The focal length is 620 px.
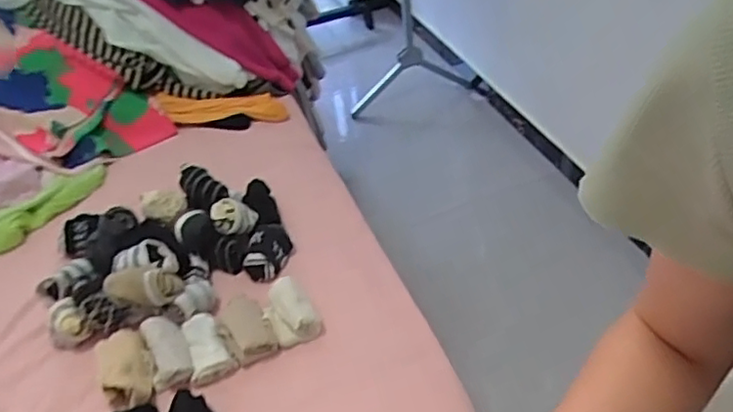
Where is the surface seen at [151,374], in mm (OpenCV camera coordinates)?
(-300, 236, 864)

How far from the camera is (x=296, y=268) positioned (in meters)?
0.97

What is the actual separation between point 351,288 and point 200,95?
0.68 m

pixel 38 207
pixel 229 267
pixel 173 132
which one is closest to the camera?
pixel 229 267

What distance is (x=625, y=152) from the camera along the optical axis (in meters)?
0.30

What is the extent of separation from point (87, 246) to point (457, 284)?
1209mm

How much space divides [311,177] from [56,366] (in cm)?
56.6

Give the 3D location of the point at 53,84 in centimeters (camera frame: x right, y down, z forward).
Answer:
(-65.6, -25.5, 129.4)

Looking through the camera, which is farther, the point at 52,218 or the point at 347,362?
the point at 52,218

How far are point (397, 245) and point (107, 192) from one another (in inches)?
34.44

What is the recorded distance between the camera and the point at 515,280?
2006mm

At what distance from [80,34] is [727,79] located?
142.8cm

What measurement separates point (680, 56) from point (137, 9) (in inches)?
51.56

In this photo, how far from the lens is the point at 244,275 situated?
1.01 m

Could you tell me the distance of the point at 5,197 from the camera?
3.691 ft

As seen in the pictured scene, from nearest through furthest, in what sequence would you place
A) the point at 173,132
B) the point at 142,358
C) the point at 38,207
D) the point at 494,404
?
the point at 142,358, the point at 38,207, the point at 173,132, the point at 494,404

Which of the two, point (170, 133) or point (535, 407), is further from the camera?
point (535, 407)

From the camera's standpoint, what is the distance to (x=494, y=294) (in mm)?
1998

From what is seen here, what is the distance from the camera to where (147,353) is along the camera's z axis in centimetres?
87.2

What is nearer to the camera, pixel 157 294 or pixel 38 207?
pixel 157 294

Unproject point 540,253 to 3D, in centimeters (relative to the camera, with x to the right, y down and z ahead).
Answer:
(57.1, 15.5, 202.2)

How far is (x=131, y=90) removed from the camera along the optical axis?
4.266 feet

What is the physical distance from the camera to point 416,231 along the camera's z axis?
187.2 centimetres
